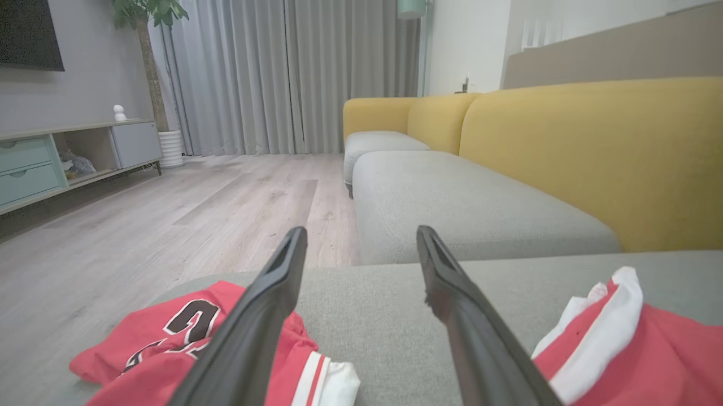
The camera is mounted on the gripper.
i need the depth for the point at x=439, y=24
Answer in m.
2.68
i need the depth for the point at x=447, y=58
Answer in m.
2.52
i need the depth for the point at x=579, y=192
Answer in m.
0.78
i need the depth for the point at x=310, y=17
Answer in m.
3.14
